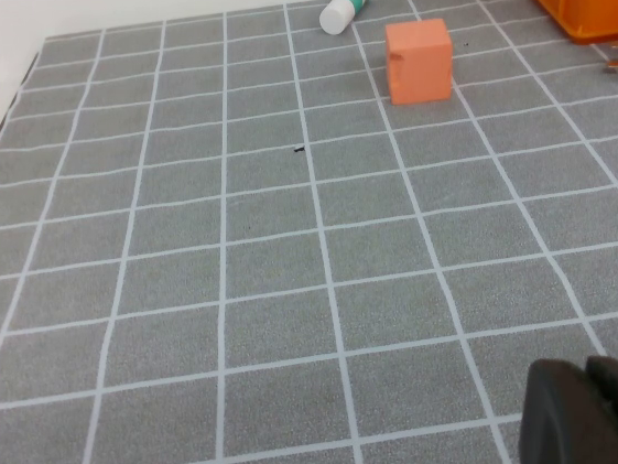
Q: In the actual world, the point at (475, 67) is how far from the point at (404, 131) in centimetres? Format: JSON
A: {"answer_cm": 9.5}
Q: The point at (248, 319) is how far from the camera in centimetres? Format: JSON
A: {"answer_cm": 30.9}
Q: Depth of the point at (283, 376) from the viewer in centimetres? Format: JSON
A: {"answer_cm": 28.1}
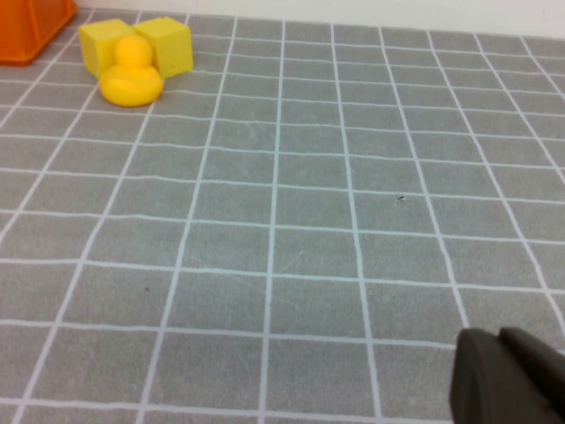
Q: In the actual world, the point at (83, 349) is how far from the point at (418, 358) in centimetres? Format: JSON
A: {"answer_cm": 15.9}
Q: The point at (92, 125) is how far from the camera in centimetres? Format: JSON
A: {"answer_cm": 40.0}
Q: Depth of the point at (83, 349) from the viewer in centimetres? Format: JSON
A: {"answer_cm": 25.2}
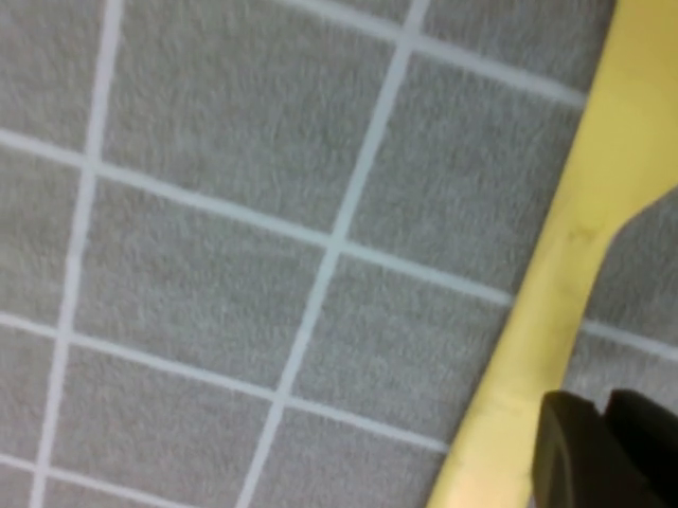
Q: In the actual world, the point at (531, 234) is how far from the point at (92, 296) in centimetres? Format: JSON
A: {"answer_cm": 9.4}
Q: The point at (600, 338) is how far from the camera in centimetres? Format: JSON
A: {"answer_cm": 13.6}
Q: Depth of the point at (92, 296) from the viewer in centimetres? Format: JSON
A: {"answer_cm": 14.1}
